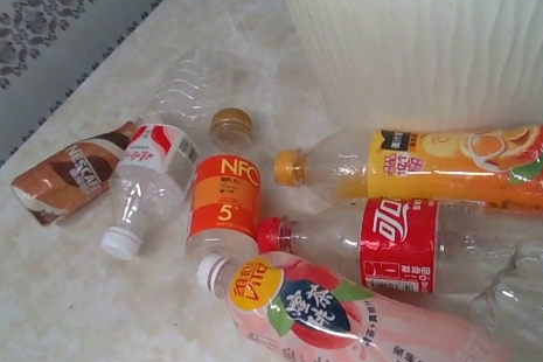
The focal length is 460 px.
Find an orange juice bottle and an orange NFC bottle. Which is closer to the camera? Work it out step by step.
Orange juice bottle: at (512, 167), depth ≈ 29.0 cm
Orange NFC bottle: at (225, 193), depth ≈ 36.0 cm
Comparison: 29.0 < 36.0
Answer: orange juice bottle
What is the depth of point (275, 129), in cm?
45.8
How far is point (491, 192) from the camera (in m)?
0.298
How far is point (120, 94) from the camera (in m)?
0.583
